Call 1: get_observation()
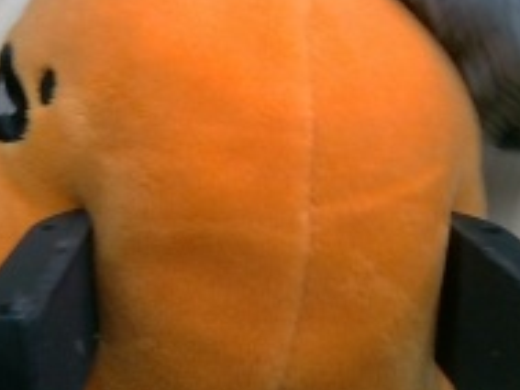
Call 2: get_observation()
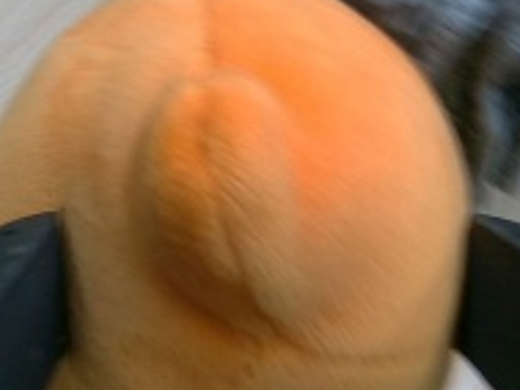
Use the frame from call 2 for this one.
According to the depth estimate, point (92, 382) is 0.083 meters from the camera.
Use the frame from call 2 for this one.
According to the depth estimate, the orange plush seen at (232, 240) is 0.074 meters from the camera.
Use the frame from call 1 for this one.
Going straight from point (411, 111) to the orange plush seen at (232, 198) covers 0.028 meters.
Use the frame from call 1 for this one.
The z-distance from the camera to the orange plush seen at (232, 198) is 0.076 meters.
